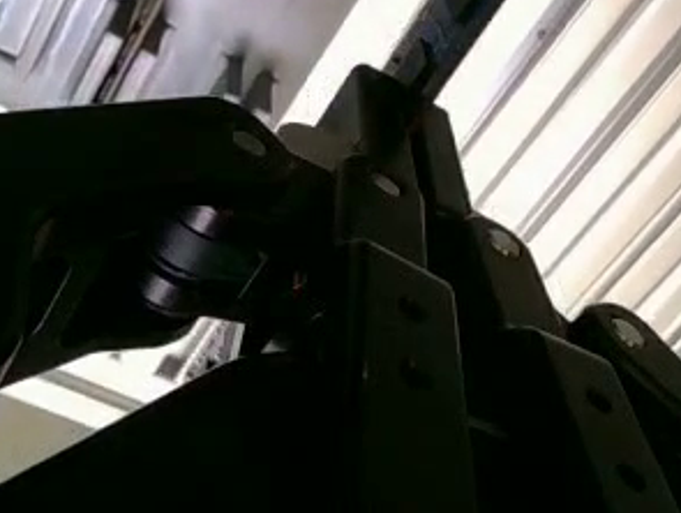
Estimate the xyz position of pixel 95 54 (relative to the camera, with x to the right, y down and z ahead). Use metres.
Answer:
(-0.069, -0.057, 0.254)

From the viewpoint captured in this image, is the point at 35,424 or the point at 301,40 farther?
the point at 35,424

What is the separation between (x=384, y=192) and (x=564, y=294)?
233 mm

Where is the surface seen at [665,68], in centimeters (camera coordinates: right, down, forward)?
(10.3, -6.0, 28.5)

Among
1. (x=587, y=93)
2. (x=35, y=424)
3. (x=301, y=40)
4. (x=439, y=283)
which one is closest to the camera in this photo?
(x=439, y=283)

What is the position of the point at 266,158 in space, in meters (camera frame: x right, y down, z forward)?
(-0.009, -0.012, 0.110)

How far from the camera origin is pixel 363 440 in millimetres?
73

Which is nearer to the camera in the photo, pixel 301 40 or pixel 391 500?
pixel 391 500

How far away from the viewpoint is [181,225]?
0.102 meters

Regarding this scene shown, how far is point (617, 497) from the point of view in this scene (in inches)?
3.12

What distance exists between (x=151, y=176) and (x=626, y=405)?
0.055m

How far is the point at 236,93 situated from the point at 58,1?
0.188 feet

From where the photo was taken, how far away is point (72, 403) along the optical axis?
35.1 centimetres

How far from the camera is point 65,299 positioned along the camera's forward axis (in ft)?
0.313

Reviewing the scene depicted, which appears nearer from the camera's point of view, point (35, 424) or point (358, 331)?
point (358, 331)

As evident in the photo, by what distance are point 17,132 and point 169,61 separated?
0.181 m

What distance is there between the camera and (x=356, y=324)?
0.284ft

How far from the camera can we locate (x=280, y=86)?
0.276 m

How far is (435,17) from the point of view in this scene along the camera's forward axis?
0.497 feet

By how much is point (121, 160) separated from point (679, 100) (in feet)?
0.790

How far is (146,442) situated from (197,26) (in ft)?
0.666

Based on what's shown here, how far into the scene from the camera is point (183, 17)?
0.258 metres

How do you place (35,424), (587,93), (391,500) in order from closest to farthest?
(391,500) < (587,93) < (35,424)
